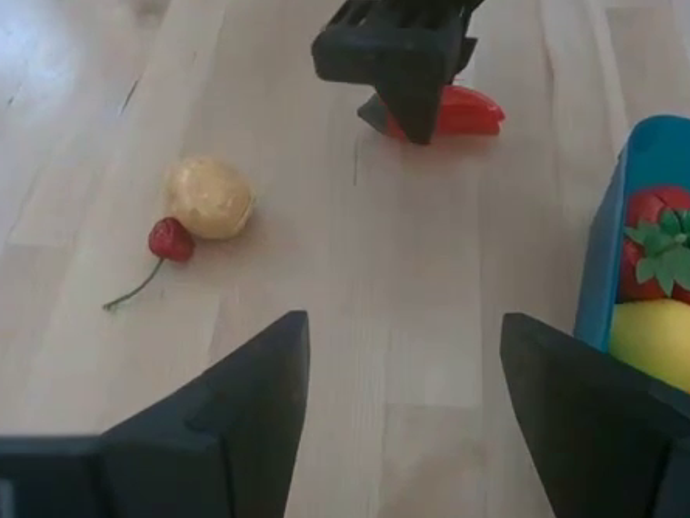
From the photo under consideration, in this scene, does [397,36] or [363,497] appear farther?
[363,497]

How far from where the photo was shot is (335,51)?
0.657 ft

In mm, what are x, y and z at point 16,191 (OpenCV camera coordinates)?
(-211, -43, 320)

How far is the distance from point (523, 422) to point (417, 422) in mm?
157

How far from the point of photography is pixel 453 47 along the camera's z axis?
0.198 metres

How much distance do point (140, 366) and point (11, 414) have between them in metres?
0.068

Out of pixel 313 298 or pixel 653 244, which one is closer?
pixel 653 244

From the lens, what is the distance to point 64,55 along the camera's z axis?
0.375m

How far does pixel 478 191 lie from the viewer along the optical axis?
298mm

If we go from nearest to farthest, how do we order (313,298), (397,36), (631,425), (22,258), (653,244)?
(631,425) < (397,36) < (653,244) < (313,298) < (22,258)

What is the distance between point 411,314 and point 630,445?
0.204 m

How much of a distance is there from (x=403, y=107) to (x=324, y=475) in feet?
0.628

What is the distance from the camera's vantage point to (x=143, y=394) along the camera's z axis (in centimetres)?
25.6

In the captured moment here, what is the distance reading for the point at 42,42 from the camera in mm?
383

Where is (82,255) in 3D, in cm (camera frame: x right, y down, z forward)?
(-15.5, -0.2, 29.6)

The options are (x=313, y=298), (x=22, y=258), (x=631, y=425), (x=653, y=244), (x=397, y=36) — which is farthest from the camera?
(x=22, y=258)

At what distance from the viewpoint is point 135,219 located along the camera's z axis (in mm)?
304

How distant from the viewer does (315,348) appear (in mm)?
262

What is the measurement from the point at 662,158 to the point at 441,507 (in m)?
0.199

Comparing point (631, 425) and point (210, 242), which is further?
point (210, 242)

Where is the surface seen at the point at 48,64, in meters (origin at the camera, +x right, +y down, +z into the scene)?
(-0.221, -0.145, 0.371)

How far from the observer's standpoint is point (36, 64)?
371mm

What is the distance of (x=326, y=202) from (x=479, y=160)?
0.323 ft
